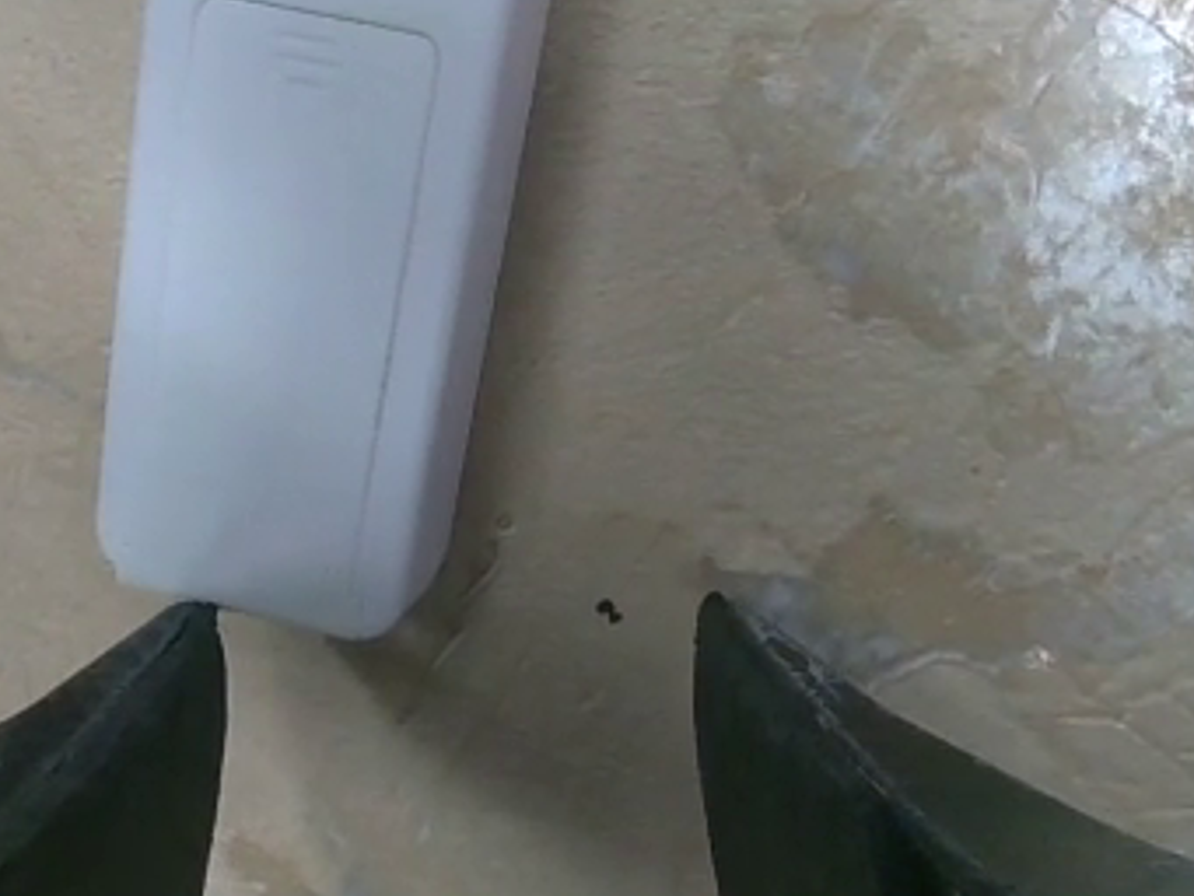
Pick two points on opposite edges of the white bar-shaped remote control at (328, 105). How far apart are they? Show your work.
Physical size ≈ 3.7 cm
Edge pixels: (141, 86), (524, 125)
Size in the image = sqrt((524 - 141)^2 + (125 - 86)^2) = 385 px
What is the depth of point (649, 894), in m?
0.169
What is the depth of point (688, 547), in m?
0.154
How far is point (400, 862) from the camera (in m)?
0.176
